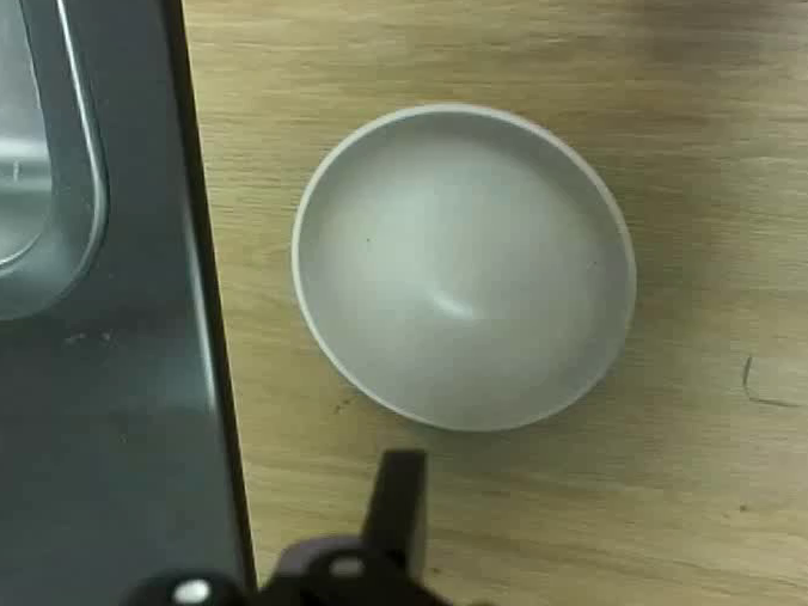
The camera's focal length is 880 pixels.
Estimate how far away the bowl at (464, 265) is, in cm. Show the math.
True size ≈ 14.1 cm
Opposite edges: (463, 104), (463, 429)
Size in the image = 429 − 104 = 325 px
Distance = focal length × true size / size in the image = 880 × 14.1 / 325 = 38.2 cm
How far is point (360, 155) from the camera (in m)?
0.367
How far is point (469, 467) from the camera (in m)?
0.495
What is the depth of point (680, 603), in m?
0.523
